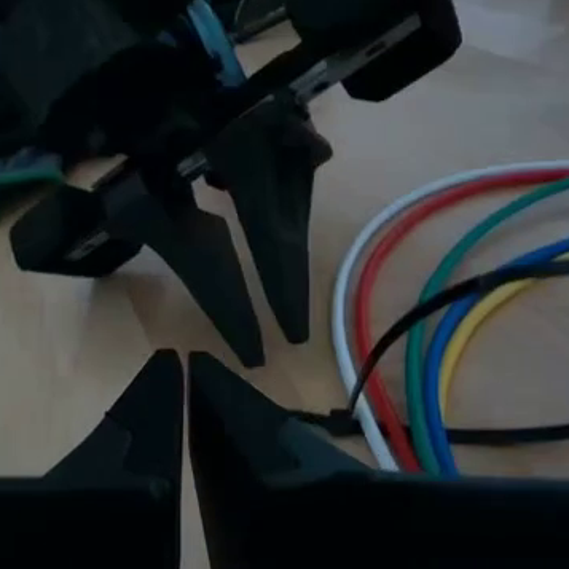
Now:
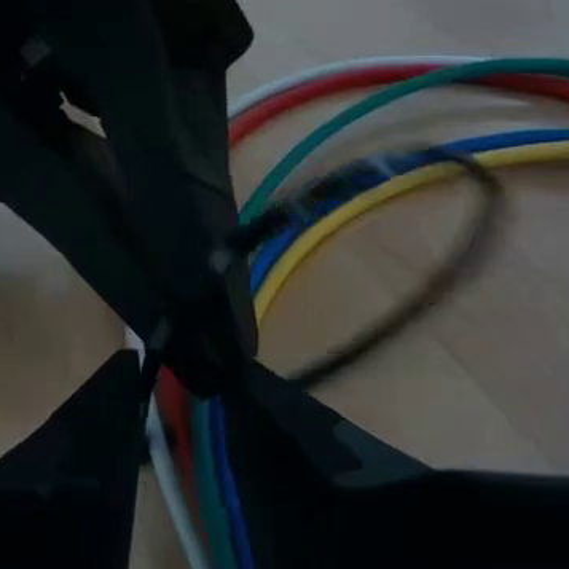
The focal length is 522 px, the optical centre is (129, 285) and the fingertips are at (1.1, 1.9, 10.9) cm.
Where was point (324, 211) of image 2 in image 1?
[491, 286]
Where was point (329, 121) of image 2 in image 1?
[489, 212]
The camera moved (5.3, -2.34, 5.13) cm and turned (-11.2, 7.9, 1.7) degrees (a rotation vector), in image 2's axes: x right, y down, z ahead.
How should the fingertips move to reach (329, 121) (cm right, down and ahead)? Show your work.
Same point in image 1: (489, 212)
Lens distortion: small
Without the rotation = (489, 212) rotated by (11.2, -7.9, -1.7) degrees = (402, 105)
Shift in x = 402 - 329 = 73 px
Pixels from centre = 402 - 129 = 273 px
Depth = (focal length * move right - pixels from centre * move ahead) / shift = (522 * 5.3 - 273 * 5.13) / 73 = (2766.6 - 1400.49) / 73 = 1366.11 / 73 = 18.7 cm
Right of the camera = (x - centre x) * depth / focal length = (329 - 129) * 18.7 / 522 = 7.2 cm
Down from the camera = (y - centre y) * depth / focal length = (121 - 285) * 18.7 / 522 = -5.9 cm
Offset = (right, down, depth) - fingertips = (7.2, -5.9, 18.7) - (1.1, 1.9, 10.9) = (6.1, -7.8, 7.8) cm
Would closing now pinch that exact spot? no
